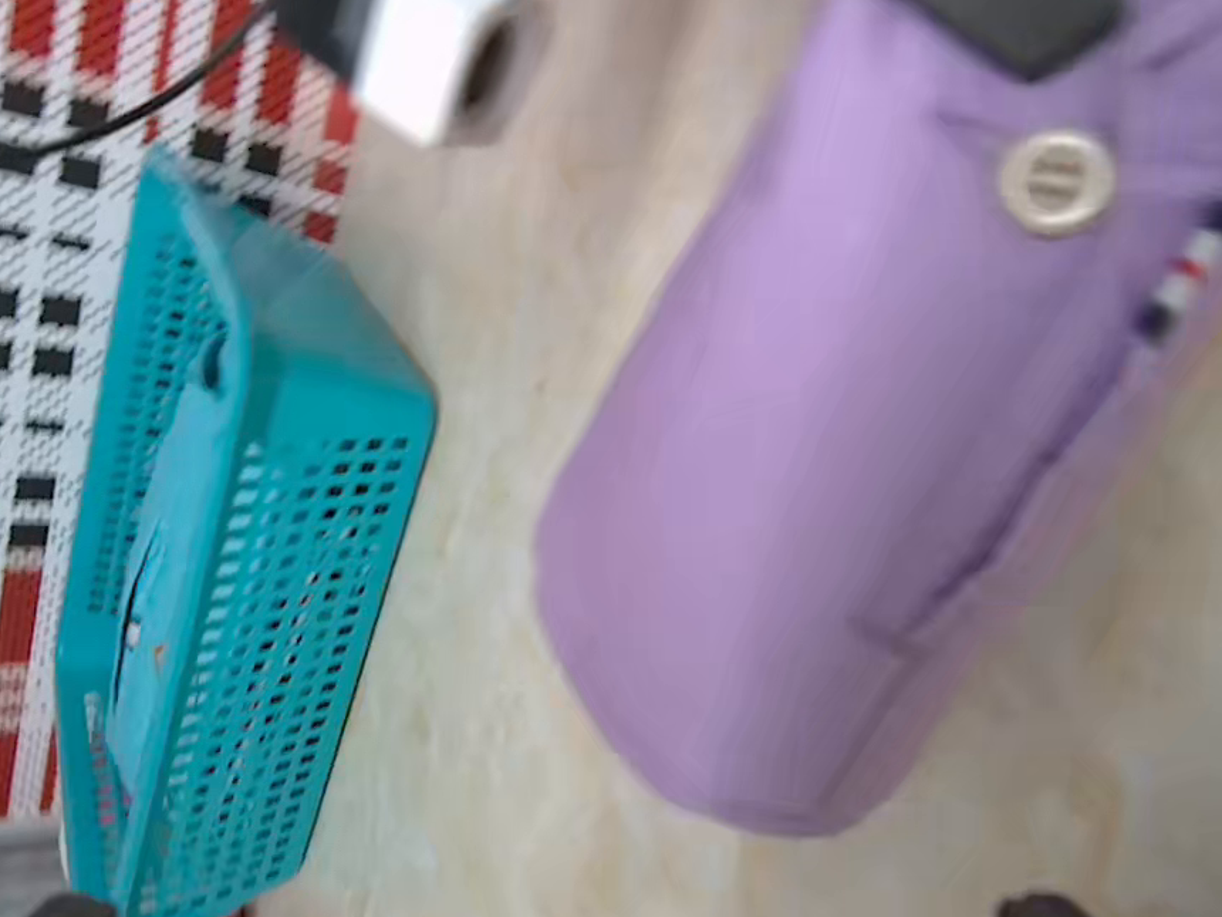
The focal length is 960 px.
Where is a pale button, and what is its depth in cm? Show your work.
Location: (1055, 181)
Edges: (1025, 138), (1089, 224)
Size in pixels = sqrt((1089 - 1025)**2 + (224 - 138)**2) = 107 px
Physical size ~ 1.5 cm
Distance = focal length * physical size / size in pixels = 960 * 1.5 / 107 = 13.5 cm
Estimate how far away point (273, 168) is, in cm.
62.2
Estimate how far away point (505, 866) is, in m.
0.36
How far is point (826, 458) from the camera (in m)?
0.15
